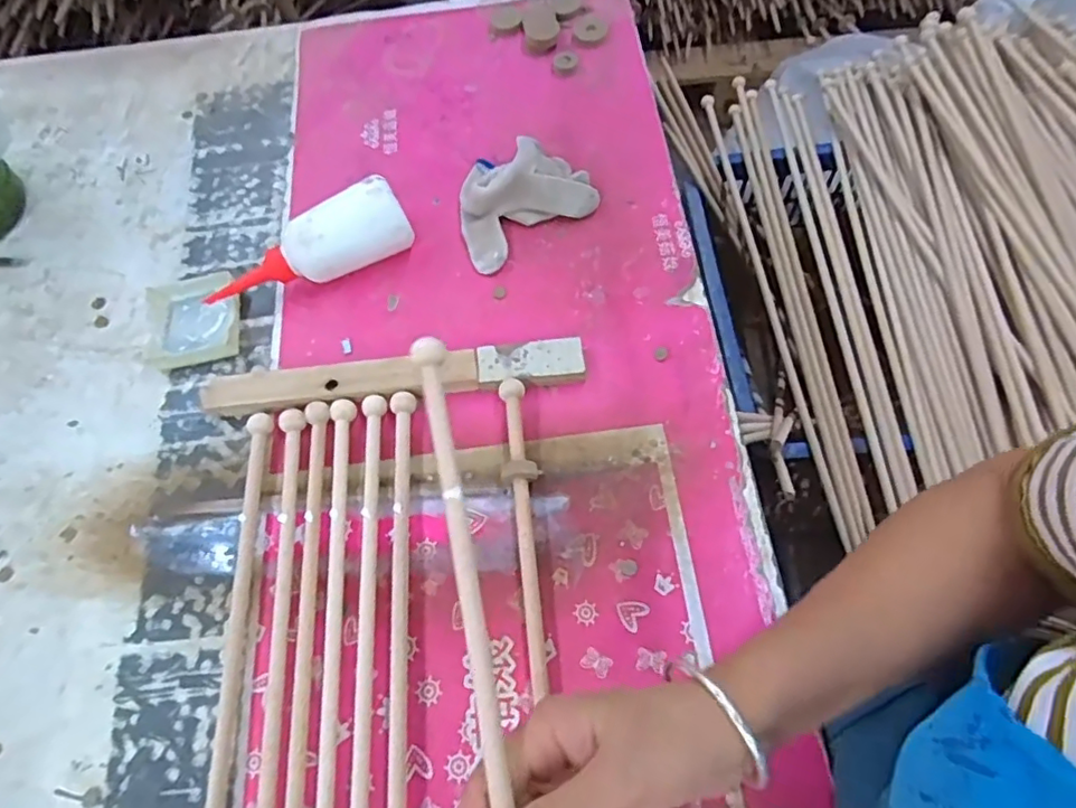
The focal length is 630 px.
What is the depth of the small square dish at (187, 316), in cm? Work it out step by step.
Opposite edges: (193, 277), (193, 365)
True span ≈ 7.4 cm
Apparent span = 365 - 277 = 88 px
Distance from the camera = focal length · true span / apparent span = 630 · 7.4 / 88 = 53.0 cm
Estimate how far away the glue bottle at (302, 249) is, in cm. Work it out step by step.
Opposite edges: (205, 302), (401, 205)
True span ≈ 18.3 cm
Apparent span = √((401 - 205)² + (302 - 205)²) = 219 px
Distance from the camera = focal length · true span / apparent span = 630 · 18.3 / 219 = 52.6 cm
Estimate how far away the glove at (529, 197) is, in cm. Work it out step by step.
Opposite edges: (465, 246), (587, 172)
True span ≈ 12.3 cm
Apparent span = √((587 - 465)² + (246 - 172)²) = 143 px
Distance from the camera = focal length · true span / apparent span = 630 · 12.3 / 143 = 54.2 cm
